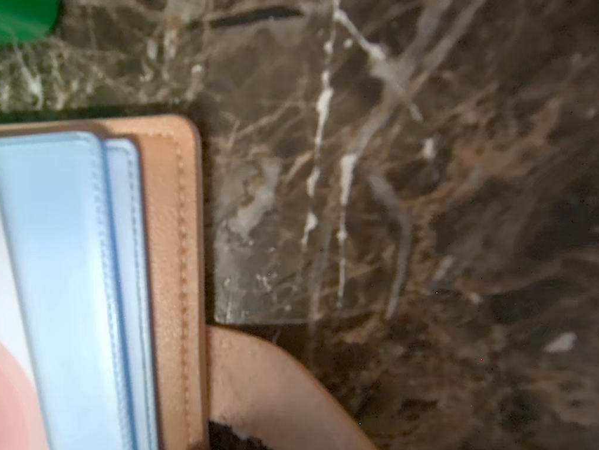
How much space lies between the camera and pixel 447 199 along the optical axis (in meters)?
0.078

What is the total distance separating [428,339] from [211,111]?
58 mm

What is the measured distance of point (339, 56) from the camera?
0.075 metres

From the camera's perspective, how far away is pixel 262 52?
0.249ft

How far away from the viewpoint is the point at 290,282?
0.271 ft

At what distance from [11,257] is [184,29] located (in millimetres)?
57

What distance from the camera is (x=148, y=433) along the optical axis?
3.20 inches

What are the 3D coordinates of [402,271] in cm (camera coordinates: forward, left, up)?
(8.1, -1.8, -0.8)

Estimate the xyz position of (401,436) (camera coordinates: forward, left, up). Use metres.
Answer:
(0.086, -0.020, -0.040)

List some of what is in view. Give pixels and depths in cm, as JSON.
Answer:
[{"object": "snap strap", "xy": [309, 424], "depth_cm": 8.1}, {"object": "tan card holder", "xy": [174, 252], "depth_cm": 7.6}]

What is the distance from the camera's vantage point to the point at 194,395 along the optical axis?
3.18 inches

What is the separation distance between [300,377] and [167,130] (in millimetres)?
53

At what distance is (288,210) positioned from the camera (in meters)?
0.080

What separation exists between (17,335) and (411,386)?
3.33 inches

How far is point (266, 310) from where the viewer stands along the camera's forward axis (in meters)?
0.084
